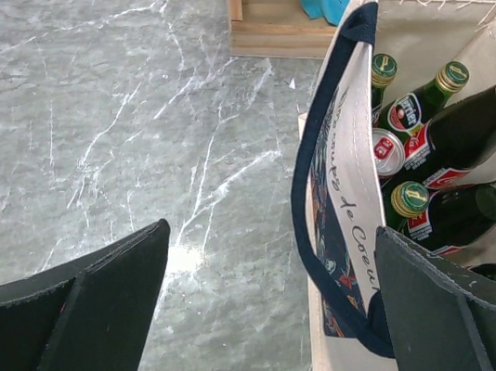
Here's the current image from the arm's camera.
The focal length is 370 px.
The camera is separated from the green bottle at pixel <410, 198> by 28.5 centimetres.
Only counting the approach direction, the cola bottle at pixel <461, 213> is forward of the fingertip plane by 9.8 centimetres.
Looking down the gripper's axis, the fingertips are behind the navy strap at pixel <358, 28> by 16.0 centimetres.
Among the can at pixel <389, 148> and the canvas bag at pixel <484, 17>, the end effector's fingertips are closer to the can.
